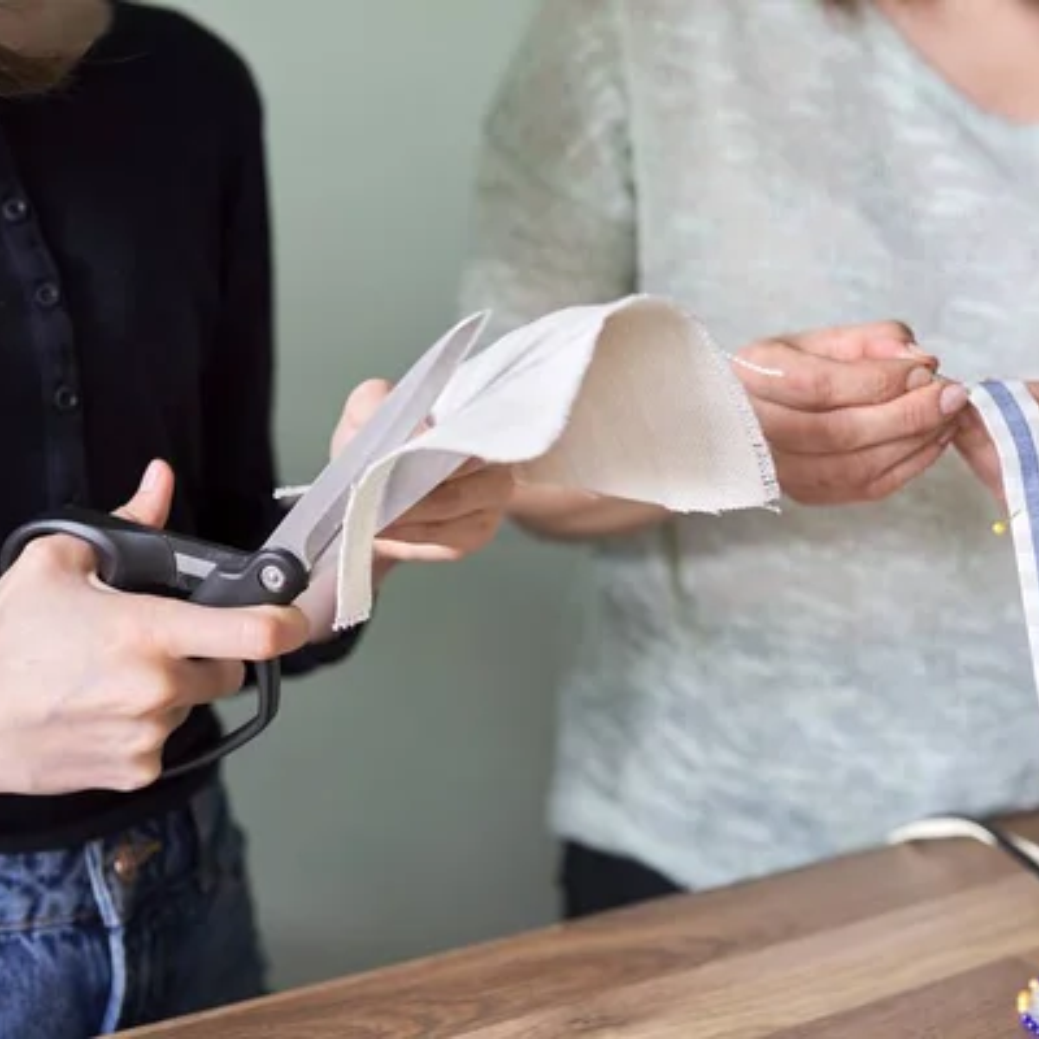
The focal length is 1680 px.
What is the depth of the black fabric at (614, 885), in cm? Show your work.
Edges: (562, 916), (682, 887)
Physical span ≈ 6.6 cm
Span in the image = sqrt((682 - 562)^2 + (916 - 887)^2) = 123 px
Distance from the camera = focal length * physical span / span in the image = 1680 * 6.6 / 123 = 90.1 cm
